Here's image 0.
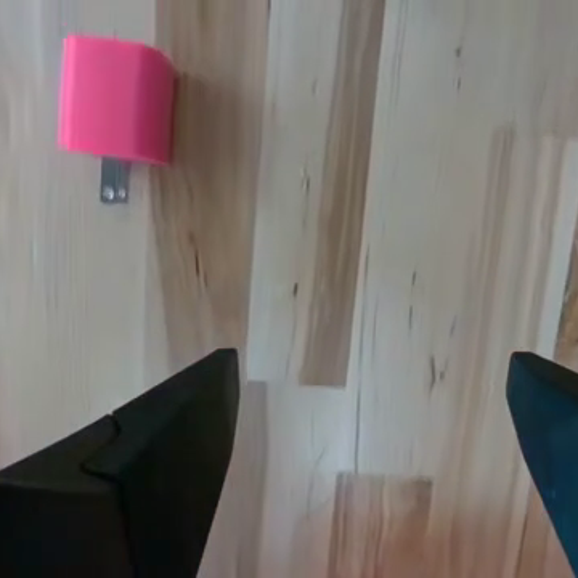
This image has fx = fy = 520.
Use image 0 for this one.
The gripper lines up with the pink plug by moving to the left.
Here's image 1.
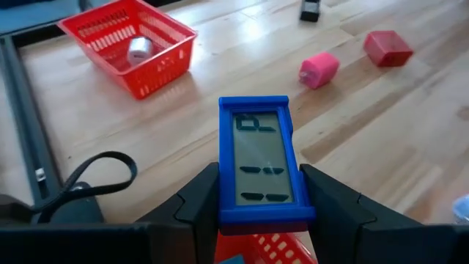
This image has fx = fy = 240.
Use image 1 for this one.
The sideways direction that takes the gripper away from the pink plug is left.
